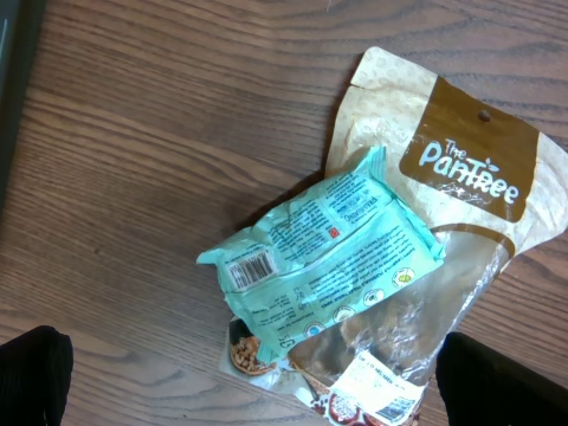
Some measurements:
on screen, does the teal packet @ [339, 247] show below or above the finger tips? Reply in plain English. In the camera image, the teal packet @ [339, 247] is above the finger tips.
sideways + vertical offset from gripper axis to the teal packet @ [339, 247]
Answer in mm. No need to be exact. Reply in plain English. The alignment correction needed for the teal packet @ [339, 247] in the end effector's frame is 50mm to the right and 39mm down.
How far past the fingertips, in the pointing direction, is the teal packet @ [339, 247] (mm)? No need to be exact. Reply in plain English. The forward offset of the teal packet @ [339, 247] from the gripper's fingertips along the gripper's axis is 114mm.
